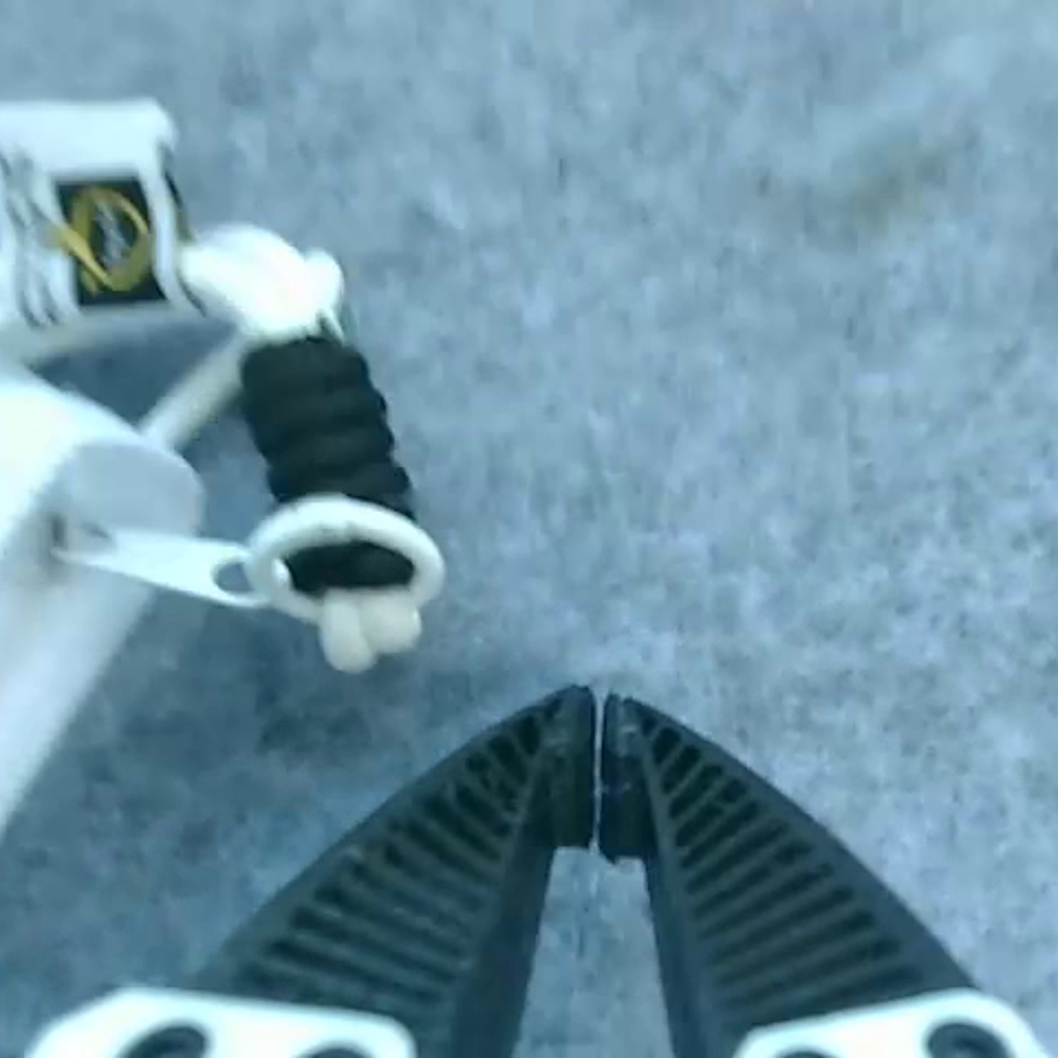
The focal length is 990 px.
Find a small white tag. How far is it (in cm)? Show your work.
Position in the image: (80, 192)
Edge pixels: (70, 103), (93, 314)
Apparent span = sqrt((93 - 70)^2 + (314 - 103)^2) = 212 px
Physical span ≈ 2.6 cm
Depth = focal length * physical span / apparent span = 990 * 2.6 / 212 = 12.1 cm
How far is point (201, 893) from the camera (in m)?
0.133
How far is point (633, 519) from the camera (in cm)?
13.9
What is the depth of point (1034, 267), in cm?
14.2
